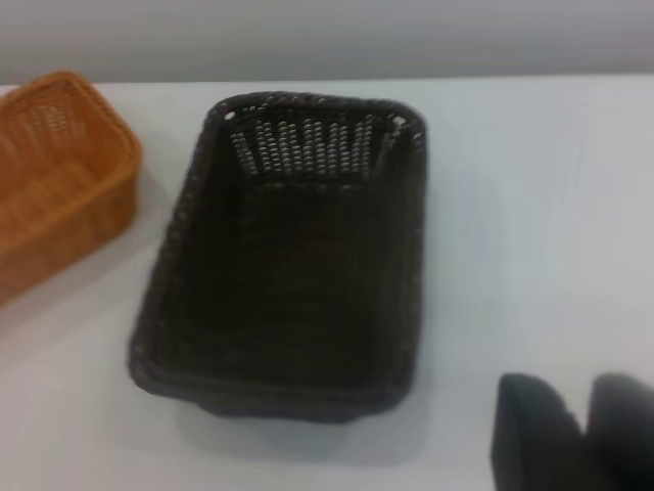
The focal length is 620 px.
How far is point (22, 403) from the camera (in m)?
0.525
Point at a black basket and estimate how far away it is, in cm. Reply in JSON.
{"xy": [280, 312], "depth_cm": 54.5}
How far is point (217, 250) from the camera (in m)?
0.557
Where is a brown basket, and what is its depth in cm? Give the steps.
Pixel: (68, 150)
Opposite edges: (70, 73), (70, 263)
Apparent size = 263 - 73 = 190 px
True size ≈ 19.1 cm
Distance = focal length * true size / apparent size = 620 * 19.1 / 190 = 62.3 cm
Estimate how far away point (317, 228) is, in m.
0.597
